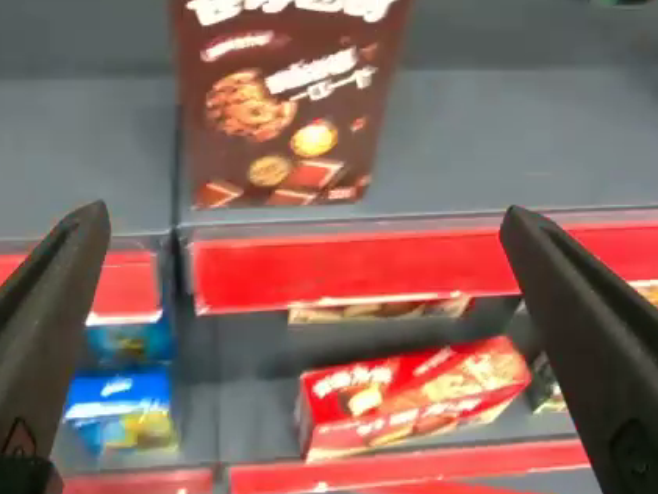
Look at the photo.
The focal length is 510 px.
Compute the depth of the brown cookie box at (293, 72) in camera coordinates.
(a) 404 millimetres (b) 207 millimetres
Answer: (b)
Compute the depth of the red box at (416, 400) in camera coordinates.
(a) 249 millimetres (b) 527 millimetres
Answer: (b)
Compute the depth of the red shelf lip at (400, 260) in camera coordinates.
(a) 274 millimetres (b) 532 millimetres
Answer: (a)
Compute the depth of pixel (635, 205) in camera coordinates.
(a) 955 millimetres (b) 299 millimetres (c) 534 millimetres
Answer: (b)
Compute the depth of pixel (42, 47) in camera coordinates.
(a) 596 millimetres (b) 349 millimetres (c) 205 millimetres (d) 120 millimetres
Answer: (b)
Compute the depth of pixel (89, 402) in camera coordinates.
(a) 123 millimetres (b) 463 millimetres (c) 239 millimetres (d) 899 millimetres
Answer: (b)
